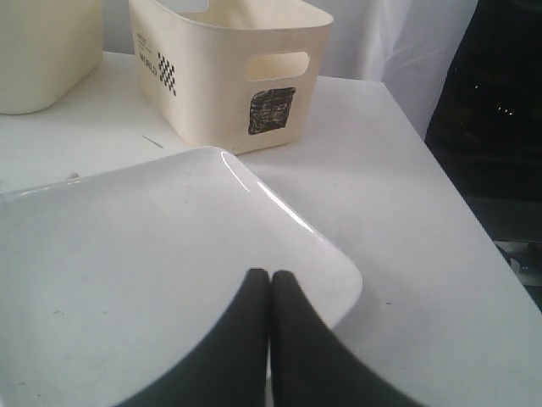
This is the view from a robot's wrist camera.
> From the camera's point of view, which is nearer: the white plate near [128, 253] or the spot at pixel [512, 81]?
the white plate near [128, 253]
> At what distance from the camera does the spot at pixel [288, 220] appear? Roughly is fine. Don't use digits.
thirty-nine centimetres
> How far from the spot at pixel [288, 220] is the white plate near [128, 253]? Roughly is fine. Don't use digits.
fourteen centimetres
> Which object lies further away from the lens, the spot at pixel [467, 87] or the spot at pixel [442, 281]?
the spot at pixel [467, 87]
